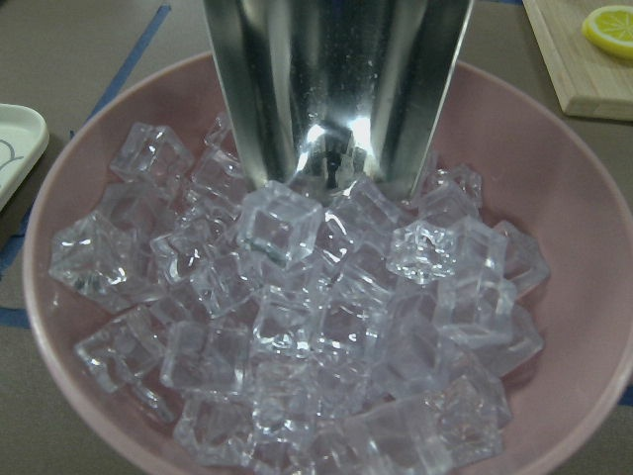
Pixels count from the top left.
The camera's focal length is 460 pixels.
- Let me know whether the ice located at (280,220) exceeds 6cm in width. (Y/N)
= N
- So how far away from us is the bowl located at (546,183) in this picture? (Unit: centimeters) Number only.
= 19.8
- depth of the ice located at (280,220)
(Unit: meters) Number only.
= 0.182
